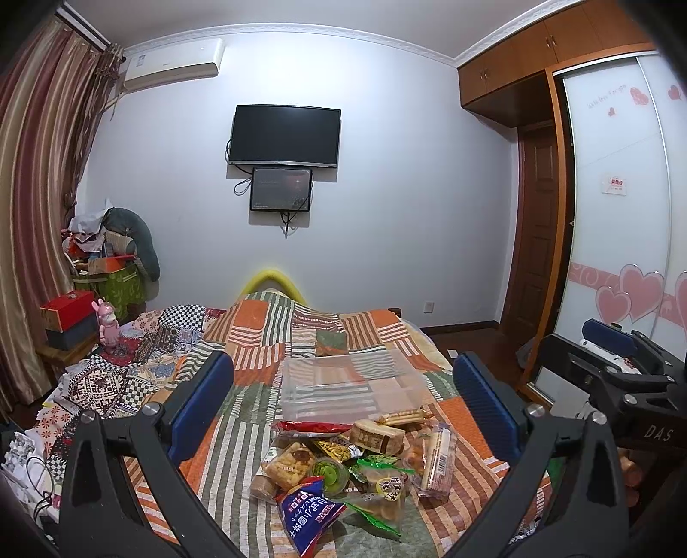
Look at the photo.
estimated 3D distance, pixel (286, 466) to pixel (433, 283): 2.01 meters
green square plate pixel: not visible
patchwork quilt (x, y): (266, 331)
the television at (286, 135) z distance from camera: 1.54 meters
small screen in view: yes
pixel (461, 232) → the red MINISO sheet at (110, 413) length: red MINISO sheet not visible
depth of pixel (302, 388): 0.55 meters
